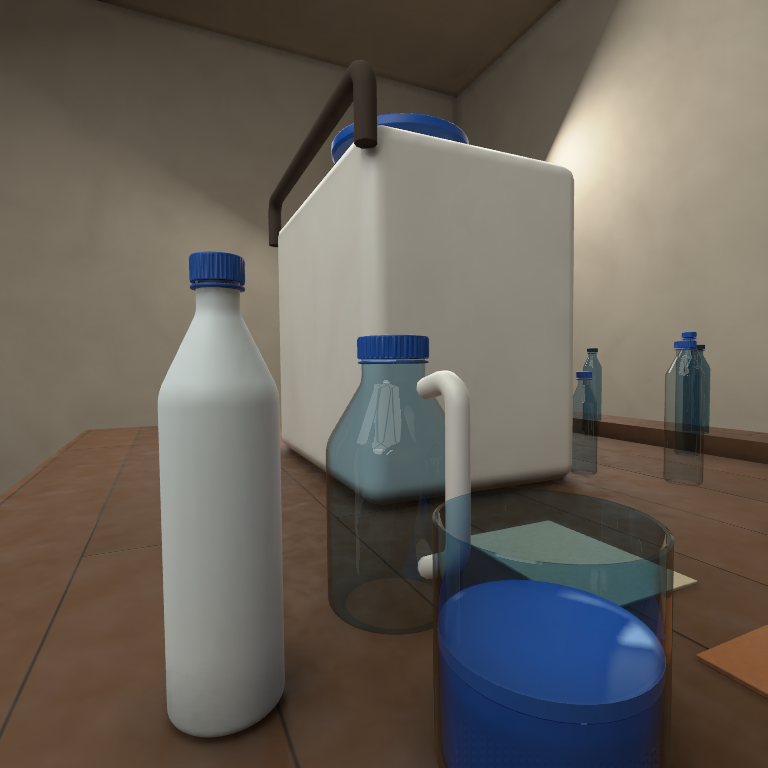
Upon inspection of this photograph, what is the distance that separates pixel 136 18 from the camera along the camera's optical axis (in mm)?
2229

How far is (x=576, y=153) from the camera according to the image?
6.976 feet

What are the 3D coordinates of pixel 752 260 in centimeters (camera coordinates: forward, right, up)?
(150.0, 117.9, 39.5)

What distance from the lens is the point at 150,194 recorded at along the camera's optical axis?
7.478ft

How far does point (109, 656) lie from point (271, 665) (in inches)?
5.51

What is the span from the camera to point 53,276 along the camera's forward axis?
2.128 metres

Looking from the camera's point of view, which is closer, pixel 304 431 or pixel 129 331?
pixel 304 431

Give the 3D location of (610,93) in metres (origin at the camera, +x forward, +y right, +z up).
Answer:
(1.957, 0.946, 1.213)

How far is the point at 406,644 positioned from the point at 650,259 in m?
1.919

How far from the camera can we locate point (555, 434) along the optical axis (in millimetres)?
752

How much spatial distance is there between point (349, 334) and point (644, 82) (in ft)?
6.262

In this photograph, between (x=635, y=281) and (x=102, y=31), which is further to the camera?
(x=102, y=31)

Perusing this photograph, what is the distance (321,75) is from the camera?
2.610 meters

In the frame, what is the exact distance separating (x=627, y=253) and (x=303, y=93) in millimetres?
1904

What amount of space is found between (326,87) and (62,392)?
2.109m

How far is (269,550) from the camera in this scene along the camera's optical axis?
0.261 m

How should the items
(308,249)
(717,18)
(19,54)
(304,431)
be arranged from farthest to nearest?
(19,54) → (717,18) → (304,431) → (308,249)

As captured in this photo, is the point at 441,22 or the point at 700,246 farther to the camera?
the point at 441,22

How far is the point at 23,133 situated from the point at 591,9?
2.541m

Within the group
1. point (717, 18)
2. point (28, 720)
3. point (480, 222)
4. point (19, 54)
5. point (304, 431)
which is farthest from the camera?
point (19, 54)

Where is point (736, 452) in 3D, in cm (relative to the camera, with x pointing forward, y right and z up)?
(93.7, 70.5, -13.7)

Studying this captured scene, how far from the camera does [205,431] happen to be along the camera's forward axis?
0.239m

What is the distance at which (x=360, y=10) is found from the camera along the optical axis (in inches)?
88.12
